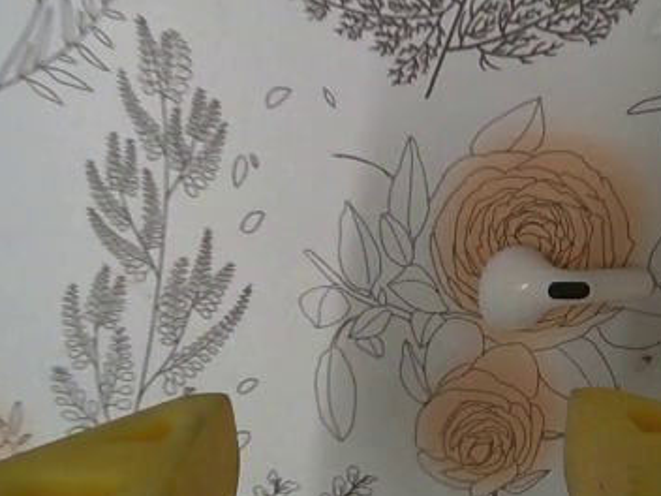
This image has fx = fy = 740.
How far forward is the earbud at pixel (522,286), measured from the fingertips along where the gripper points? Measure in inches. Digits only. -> 1.5
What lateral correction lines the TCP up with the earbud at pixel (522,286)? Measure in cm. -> right 2.2
